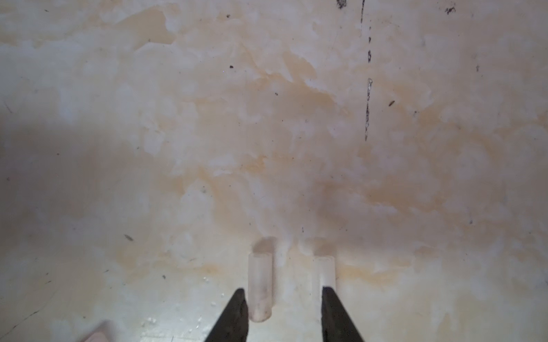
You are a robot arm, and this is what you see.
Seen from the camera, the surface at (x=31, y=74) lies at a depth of 7in.
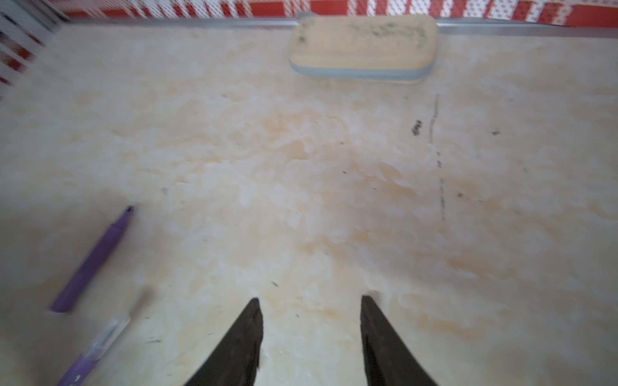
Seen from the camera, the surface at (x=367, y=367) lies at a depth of 3in.
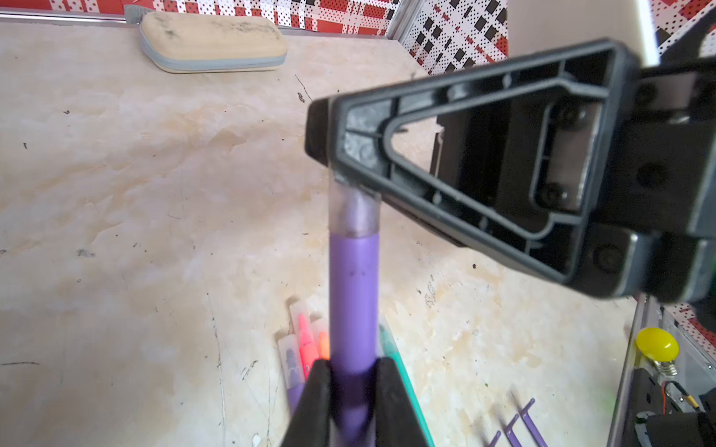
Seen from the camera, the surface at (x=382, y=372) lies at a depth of 3in.
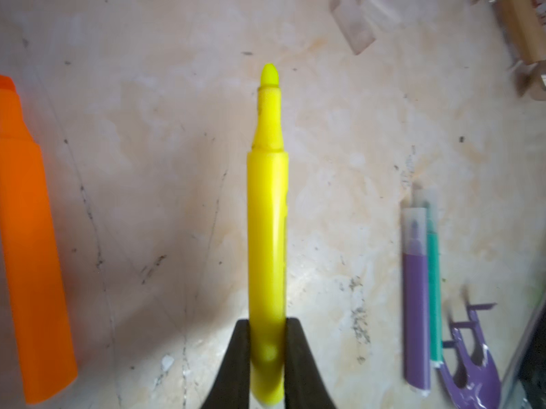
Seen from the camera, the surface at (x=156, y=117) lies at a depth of 5in.
